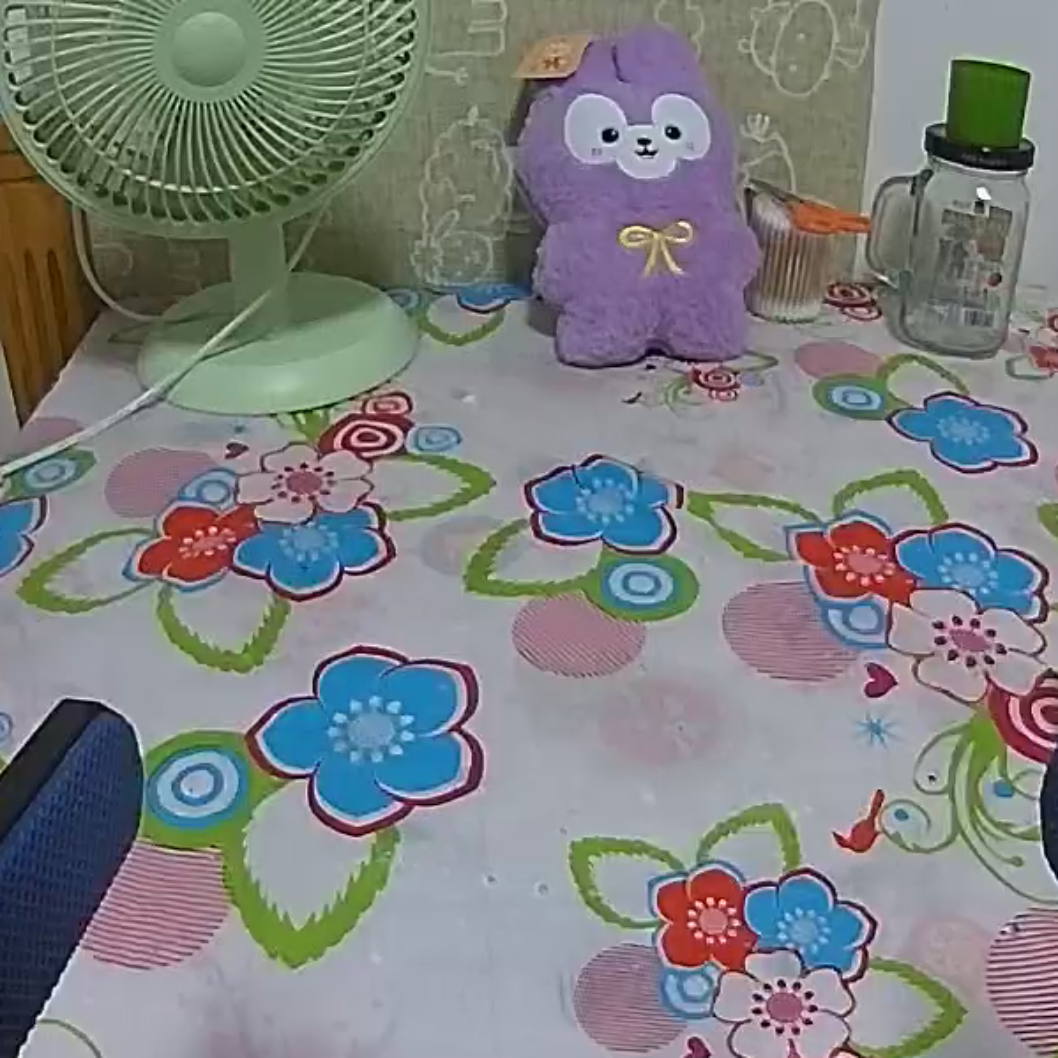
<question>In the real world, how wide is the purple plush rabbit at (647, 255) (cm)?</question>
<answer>About 12 cm across.</answer>
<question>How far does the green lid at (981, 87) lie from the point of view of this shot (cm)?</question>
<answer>The green lid at (981, 87) sits about 62 cm away.</answer>
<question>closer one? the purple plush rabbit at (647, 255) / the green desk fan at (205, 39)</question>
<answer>It looks like the green desk fan is nearer.</answer>
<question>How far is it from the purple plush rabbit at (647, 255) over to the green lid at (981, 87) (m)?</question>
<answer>roughly 0.23 m</answer>
